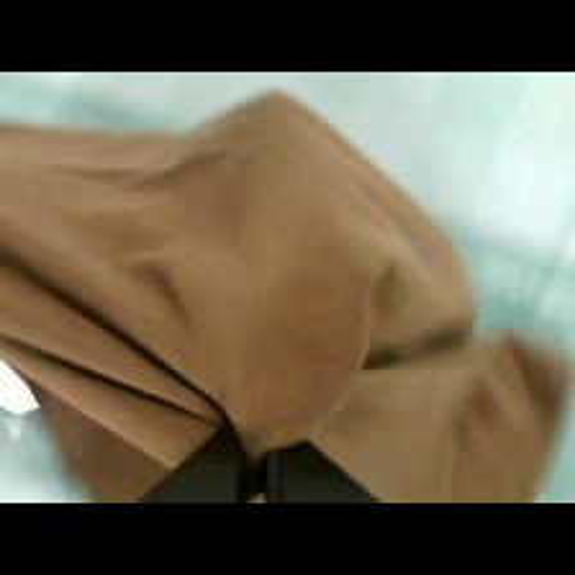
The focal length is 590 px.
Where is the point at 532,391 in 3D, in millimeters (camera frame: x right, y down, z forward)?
(142, 36, 297)

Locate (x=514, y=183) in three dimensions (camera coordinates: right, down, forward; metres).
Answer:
(0.133, -0.068, 0.295)

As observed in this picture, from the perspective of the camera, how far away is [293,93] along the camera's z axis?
13.27 inches

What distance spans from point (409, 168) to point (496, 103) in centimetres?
5.0

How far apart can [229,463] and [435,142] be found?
227 mm

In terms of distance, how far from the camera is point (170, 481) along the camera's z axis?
5.53 inches

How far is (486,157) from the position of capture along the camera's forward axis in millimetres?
300

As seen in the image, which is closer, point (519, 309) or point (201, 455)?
point (201, 455)

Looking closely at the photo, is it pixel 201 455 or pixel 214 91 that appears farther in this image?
pixel 214 91

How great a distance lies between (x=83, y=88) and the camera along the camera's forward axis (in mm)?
380

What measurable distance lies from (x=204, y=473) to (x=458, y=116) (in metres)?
0.243

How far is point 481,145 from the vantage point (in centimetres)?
30.0

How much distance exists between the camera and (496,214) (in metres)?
0.300

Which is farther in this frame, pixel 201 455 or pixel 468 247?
pixel 468 247

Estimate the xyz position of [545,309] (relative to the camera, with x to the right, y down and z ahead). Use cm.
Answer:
(14.8, -0.5, 29.6)

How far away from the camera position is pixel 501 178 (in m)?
0.298

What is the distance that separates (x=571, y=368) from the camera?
0.290m

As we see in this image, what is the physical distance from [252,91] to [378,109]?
7.5cm

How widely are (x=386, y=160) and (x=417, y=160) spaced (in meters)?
0.016

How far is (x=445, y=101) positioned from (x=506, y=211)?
65 mm

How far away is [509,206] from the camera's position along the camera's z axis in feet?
0.976
